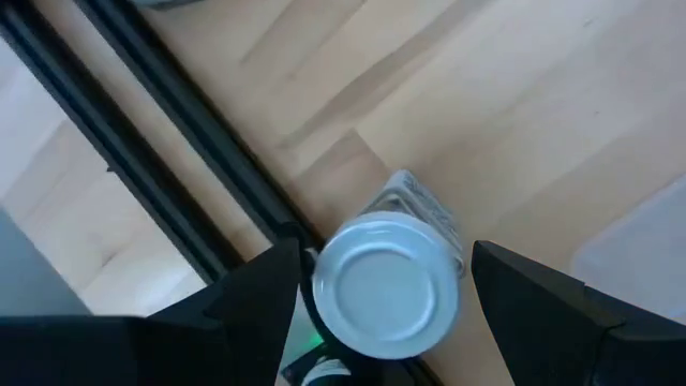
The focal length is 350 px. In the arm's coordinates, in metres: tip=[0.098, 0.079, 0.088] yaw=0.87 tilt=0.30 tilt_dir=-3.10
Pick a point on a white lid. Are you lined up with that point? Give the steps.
White lid: at (384, 279)
Spot straight below the gripper: (378, 256)
Offset right in the image ≈ 0.002 m
Offset up in the image ≈ -0.004 m
Image right, in the arm's axes = (cos(yaw), sin(yaw)) = (cos(0.87), sin(0.87)) = (0.645, 0.764)
Image up, in the arm's axes = (-sin(yaw), cos(yaw)) = (-0.764, 0.645)
Move = offset right × image right + offset up × image up = 0.002 × (0.645, 0.764) + (-0.004) × (-0.764, 0.645) = (0.004, -0.001) m
Target = tip + move = (0.098, 0.079) + (0.004, -0.001) = (0.102, 0.078) m
Distance to move = √(0.004² + (-0.001)²) = 0.004 m
Lined up (within 0.02 m)? 0.004 < 0.02, so yes
